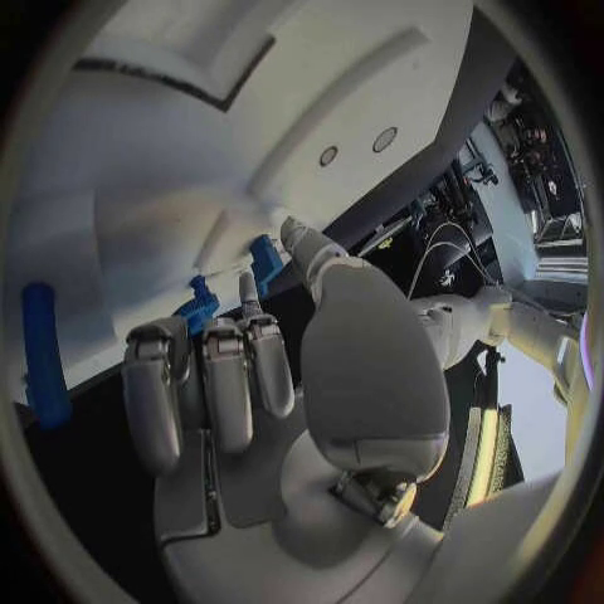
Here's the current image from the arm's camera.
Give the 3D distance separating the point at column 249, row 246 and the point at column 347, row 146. 9.3 centimetres.
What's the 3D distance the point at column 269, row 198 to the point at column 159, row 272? 8.3 centimetres.
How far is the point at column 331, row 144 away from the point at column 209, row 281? 14.3 centimetres.
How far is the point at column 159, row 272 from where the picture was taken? 8.9 centimetres.
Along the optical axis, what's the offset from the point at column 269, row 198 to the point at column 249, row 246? 3.5 centimetres.
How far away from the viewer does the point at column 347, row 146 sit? 8.4 centimetres.
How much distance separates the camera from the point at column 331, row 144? 7.7 centimetres.
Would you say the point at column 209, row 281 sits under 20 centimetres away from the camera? Yes.
